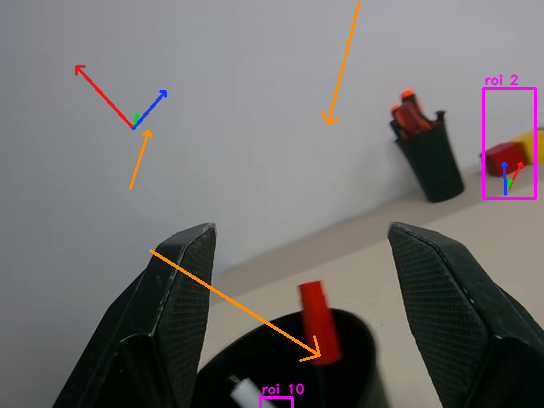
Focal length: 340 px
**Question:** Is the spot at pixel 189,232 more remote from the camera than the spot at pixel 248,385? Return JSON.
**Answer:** {"answer": false}

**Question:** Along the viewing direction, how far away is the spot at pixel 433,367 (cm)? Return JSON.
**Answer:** {"answer_cm": 7.8}

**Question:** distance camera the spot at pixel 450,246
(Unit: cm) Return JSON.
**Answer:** {"answer_cm": 7.6}

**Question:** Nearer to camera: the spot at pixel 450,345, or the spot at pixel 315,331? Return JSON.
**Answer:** {"answer": "spot at pixel 450,345"}

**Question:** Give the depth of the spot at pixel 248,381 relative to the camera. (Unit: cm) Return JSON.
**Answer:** {"answer_cm": 16.5}

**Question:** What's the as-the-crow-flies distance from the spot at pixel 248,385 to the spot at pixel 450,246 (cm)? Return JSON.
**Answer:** {"answer_cm": 12.6}

